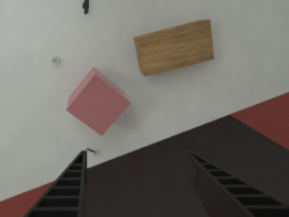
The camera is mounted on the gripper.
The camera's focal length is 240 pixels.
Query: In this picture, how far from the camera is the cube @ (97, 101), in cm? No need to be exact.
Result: 30 cm
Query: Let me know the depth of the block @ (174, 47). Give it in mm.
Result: 335 mm
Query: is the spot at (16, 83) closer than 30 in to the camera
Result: yep
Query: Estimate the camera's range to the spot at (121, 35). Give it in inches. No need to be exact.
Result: 13 in
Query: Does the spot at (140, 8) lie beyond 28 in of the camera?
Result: nope
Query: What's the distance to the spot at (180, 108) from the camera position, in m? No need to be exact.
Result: 0.40 m
